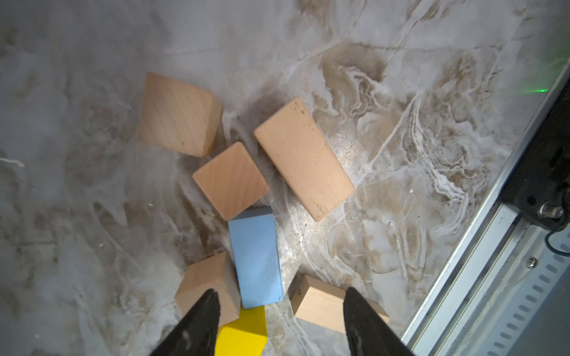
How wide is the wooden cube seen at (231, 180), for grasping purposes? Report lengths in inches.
About 1.2 in.
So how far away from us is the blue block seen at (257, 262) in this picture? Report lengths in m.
It's 0.130 m away.
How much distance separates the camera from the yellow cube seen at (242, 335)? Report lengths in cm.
12.1 cm or so.
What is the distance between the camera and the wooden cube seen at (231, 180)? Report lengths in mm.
Approximately 103 mm.
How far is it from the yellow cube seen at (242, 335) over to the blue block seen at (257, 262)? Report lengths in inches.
Around 1.6 in.
